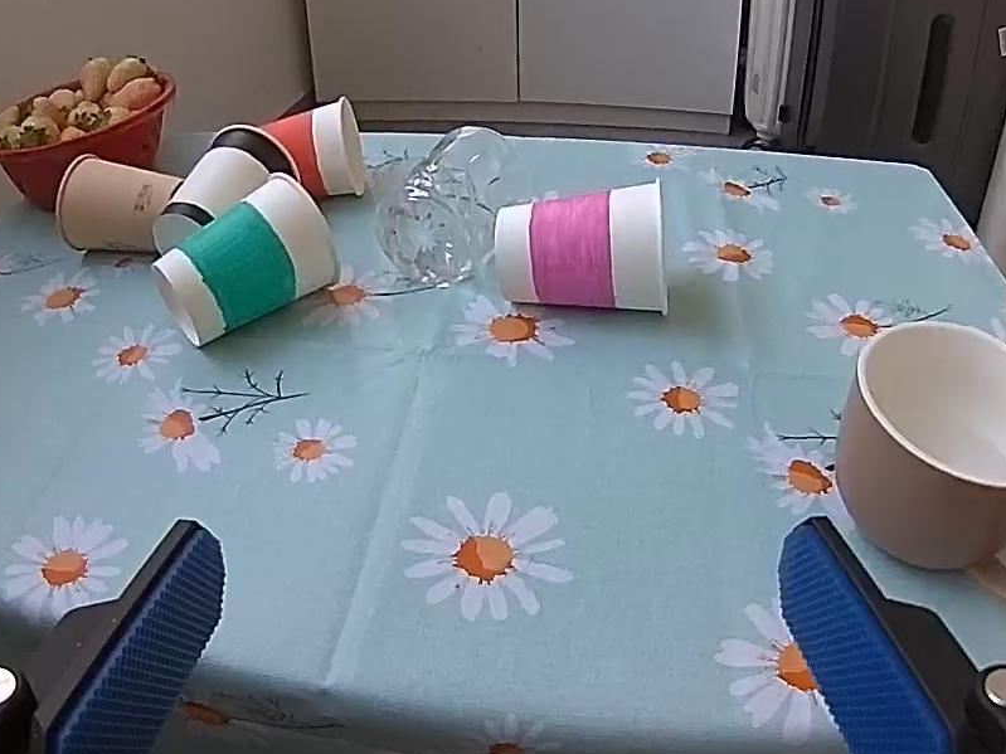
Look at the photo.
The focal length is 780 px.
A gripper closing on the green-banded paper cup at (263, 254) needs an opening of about 2.5 inches.
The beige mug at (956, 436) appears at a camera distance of 12.1 inches.
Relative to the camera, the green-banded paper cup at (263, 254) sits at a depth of 16.1 inches.
